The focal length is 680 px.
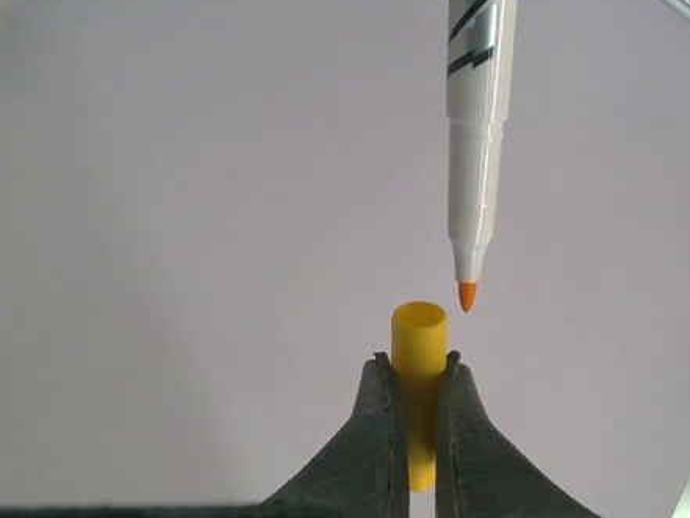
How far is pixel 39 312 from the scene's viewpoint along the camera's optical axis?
0.705m

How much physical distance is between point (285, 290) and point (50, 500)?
31.2 cm

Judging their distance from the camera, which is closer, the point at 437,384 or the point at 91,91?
the point at 437,384

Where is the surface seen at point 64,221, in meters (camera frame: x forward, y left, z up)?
(0.713, 0.275, 0.036)

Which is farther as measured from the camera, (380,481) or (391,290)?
(391,290)

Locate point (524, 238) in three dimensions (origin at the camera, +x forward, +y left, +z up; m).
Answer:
(0.796, -0.218, 0.024)

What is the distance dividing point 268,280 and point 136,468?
236mm

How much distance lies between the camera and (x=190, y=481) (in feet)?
2.380

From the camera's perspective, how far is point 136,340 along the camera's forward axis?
2.367ft

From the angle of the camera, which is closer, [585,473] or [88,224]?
[88,224]

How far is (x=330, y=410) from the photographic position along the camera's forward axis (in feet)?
2.480

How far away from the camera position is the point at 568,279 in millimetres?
805

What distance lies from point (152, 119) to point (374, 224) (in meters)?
0.256

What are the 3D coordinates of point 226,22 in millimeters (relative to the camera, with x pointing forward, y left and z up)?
(750, 123, 250)

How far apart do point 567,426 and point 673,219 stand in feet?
1.000

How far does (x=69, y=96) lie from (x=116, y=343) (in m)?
0.251

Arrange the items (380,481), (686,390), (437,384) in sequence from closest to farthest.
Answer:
(380,481)
(437,384)
(686,390)

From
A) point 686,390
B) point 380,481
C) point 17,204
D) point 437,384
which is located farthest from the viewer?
point 686,390

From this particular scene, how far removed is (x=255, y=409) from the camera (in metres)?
0.741

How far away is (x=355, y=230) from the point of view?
30.24 inches

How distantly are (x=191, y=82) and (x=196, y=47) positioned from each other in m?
0.037

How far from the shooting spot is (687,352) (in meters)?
0.838

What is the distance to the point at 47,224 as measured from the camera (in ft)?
2.328
